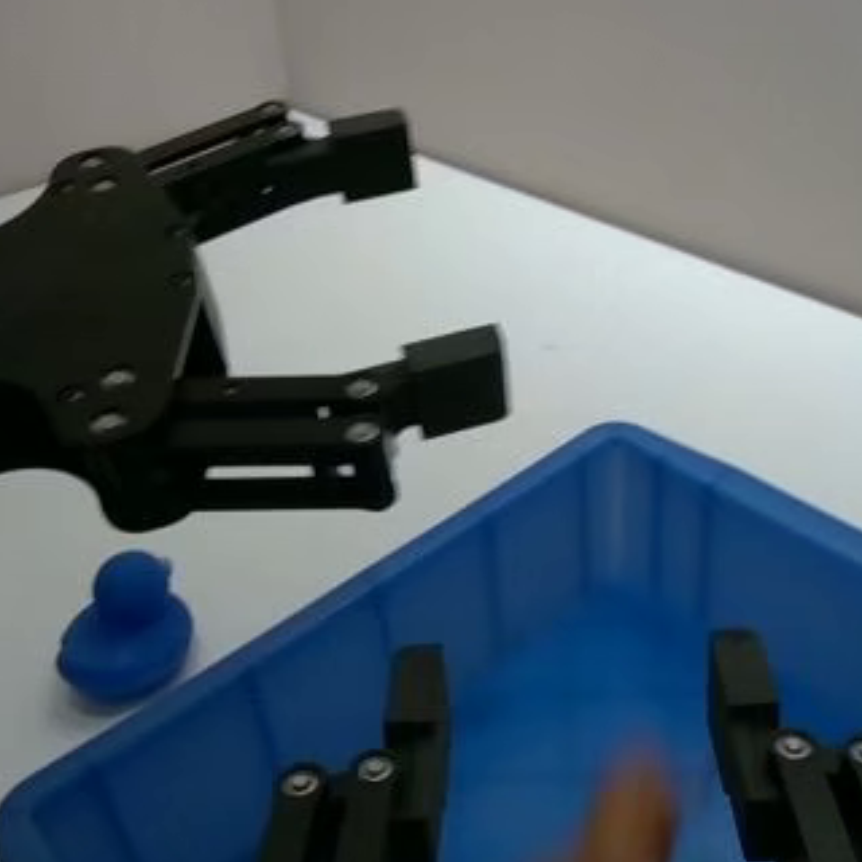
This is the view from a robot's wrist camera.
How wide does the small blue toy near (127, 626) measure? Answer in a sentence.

The breadth of the small blue toy near (127, 626) is about 4.1 cm.

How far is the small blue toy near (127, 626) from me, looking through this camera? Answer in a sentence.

From where the picture was taken, the small blue toy near (127, 626) is about 38.3 cm away.

